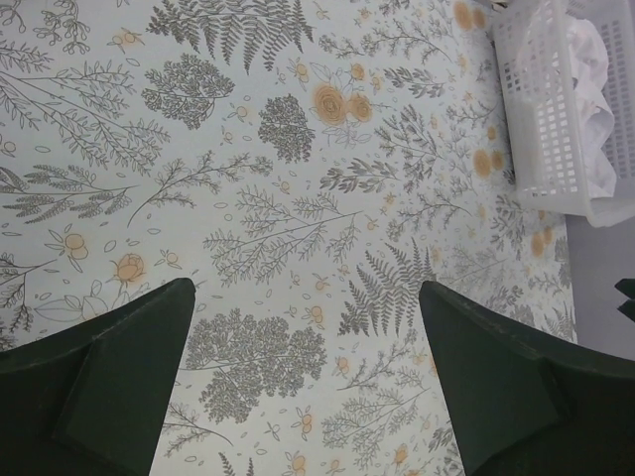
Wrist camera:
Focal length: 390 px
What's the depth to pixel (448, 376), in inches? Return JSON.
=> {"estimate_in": 4.7}
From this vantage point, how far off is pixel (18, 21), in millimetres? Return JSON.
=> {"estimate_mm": 241}
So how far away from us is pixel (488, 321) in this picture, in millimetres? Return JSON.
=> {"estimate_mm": 99}
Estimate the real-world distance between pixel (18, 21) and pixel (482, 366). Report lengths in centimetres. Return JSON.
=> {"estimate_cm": 31.7}
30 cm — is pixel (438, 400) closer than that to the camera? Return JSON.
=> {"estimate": false}
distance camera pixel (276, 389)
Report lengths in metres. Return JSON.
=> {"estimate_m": 0.330}
